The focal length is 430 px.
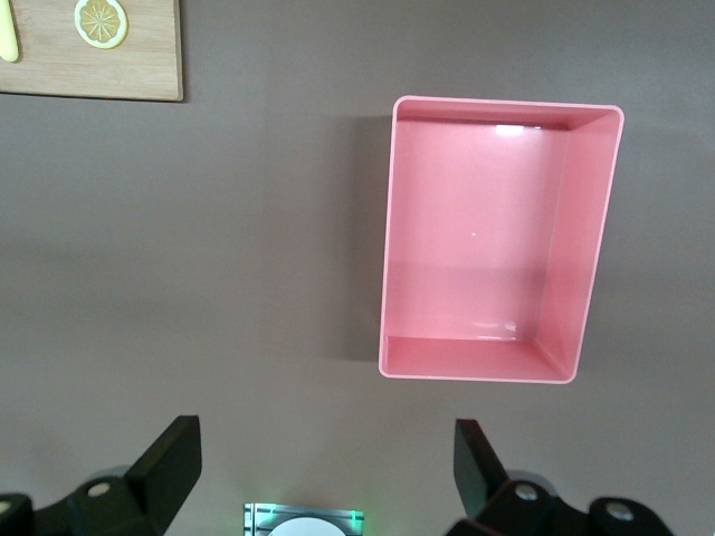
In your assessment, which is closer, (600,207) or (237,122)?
(600,207)

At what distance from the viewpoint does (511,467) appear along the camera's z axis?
0.67m

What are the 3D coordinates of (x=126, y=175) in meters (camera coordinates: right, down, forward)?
(-0.305, -0.123, 0.560)

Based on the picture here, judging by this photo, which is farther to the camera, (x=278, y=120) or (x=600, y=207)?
(x=278, y=120)

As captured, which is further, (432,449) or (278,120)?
(432,449)

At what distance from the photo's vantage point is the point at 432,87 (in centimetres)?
53.2

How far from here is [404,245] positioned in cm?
58.1

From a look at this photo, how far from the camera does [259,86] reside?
20.97 inches

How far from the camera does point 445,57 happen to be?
524 mm

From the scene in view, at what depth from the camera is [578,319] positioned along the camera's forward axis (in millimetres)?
516

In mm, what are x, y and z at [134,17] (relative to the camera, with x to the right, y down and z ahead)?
(-264, -296, 501)

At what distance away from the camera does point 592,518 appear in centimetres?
9.7

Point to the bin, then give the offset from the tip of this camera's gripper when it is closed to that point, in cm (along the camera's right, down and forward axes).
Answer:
[581, 239], offset (27.5, -9.6, 34.9)

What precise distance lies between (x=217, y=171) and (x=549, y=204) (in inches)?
17.15

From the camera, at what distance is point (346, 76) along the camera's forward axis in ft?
1.74

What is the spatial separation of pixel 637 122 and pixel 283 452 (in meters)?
0.68

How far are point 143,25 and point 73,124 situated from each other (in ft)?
0.51

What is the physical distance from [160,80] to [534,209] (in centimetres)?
49.8
